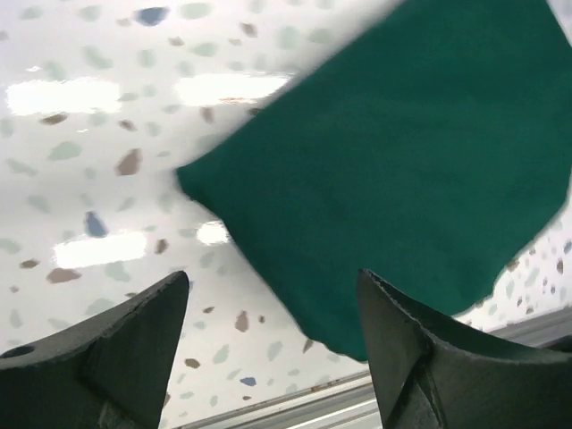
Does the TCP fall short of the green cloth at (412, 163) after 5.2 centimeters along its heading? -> Yep
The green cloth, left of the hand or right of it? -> Right, no doubt.
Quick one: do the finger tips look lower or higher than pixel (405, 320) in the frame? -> In the frame, the finger tips appear higher than pixel (405, 320).
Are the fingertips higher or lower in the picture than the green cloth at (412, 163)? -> In the picture, the fingertips appear lower than the green cloth at (412, 163).
